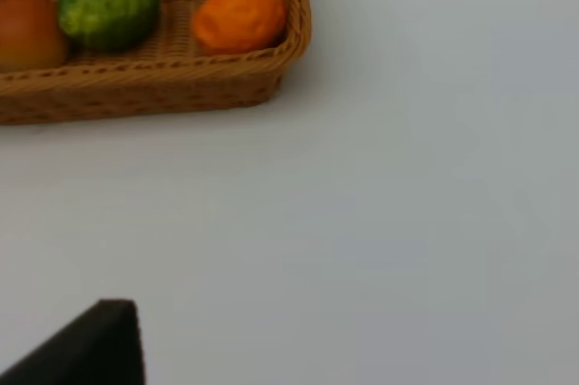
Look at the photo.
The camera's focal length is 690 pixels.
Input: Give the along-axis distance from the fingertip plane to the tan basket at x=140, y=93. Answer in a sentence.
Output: For the fingertips to be even with the tan basket at x=140, y=93, the arm must advance 39.7 cm.
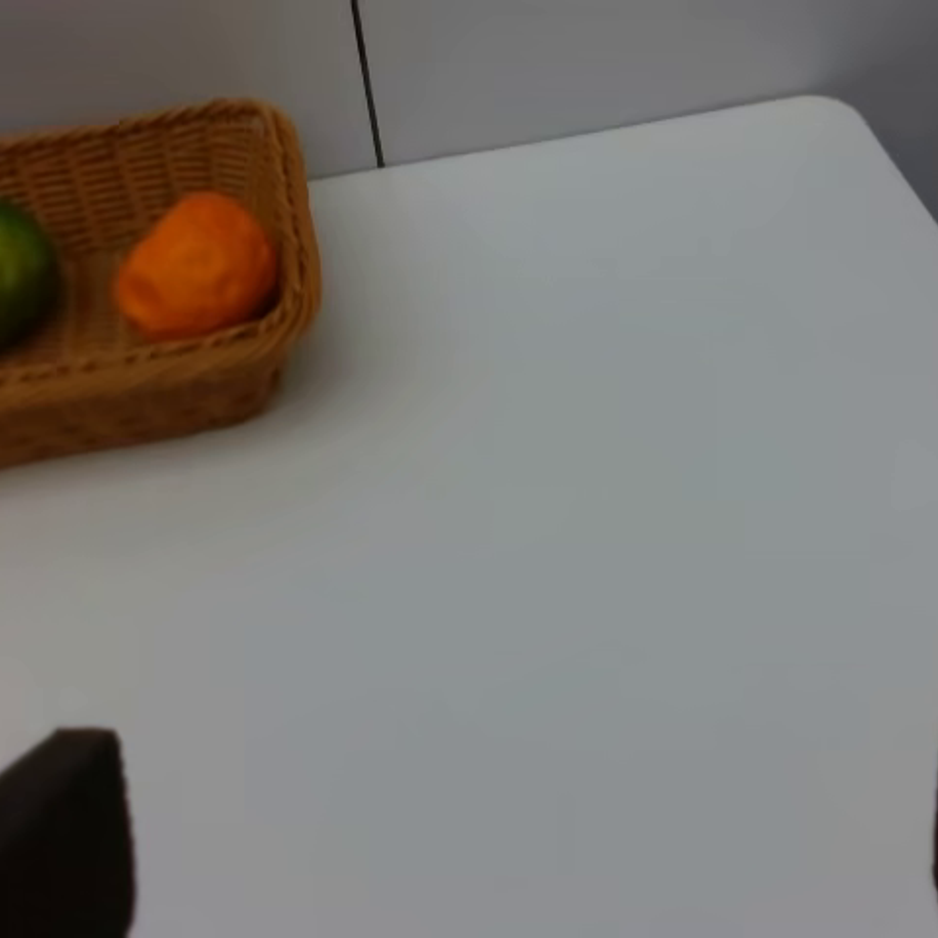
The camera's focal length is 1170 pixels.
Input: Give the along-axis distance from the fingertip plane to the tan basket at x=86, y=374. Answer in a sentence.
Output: For the fingertips to be even with the tan basket at x=86, y=374, the arm must advance 36.5 cm.
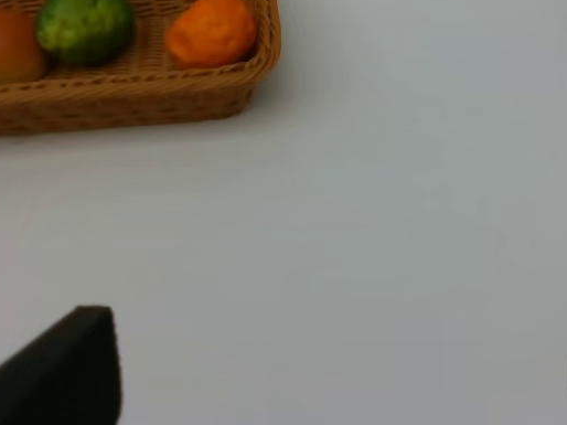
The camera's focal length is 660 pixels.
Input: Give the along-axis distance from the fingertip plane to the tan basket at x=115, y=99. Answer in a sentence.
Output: For the fingertips to be even with the tan basket at x=115, y=99, the arm must advance 39.0 cm.
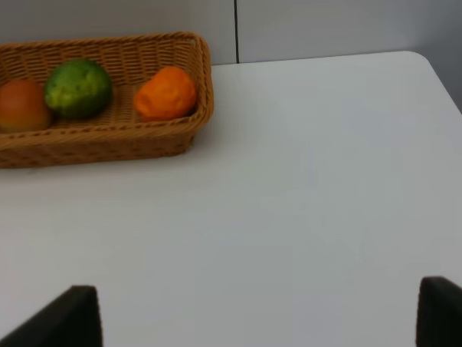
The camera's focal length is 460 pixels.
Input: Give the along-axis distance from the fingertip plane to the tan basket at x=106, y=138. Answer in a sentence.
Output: For the fingertips to be even with the tan basket at x=106, y=138, the arm must advance 37.2 cm.
